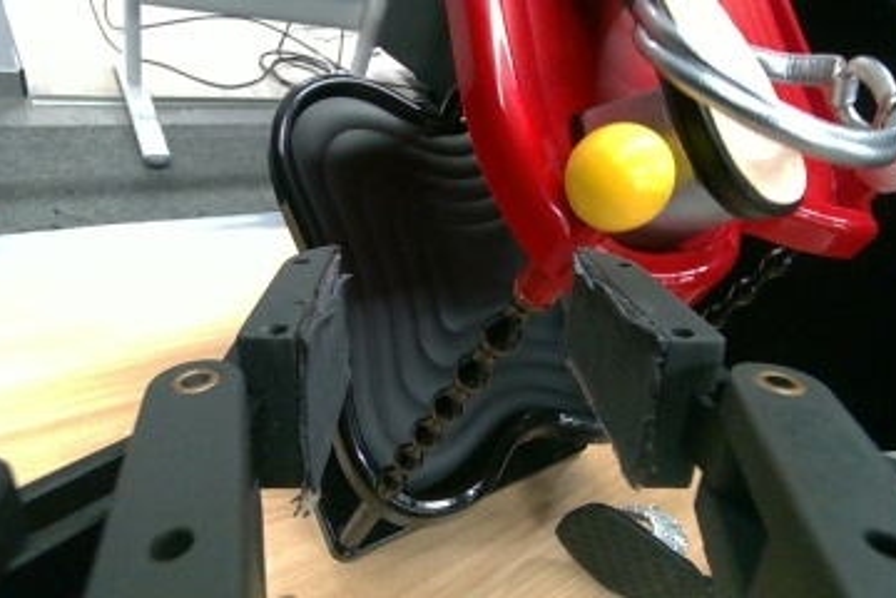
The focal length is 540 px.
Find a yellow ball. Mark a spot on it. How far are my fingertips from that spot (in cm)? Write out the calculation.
Where the fingertips would meet: at (471, 308), depth ≈ 11.2 cm
Yellow ball: at (623, 163), depth ≈ 15.2 cm
Ahead = object depth − fingertip depth = 15.2 − 11.2 = 4.0 cm
Right of the fingertips ≈ 4.7 cm
Down from the fingertips ≈ -4.0 cm
Straight-line distance = √(ahead² + right² + down²) = √(4.0² + 4.7² + (-4.0)²) = 7.4 cm
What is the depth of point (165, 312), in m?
0.465
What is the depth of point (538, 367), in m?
0.416
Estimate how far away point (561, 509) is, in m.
0.480
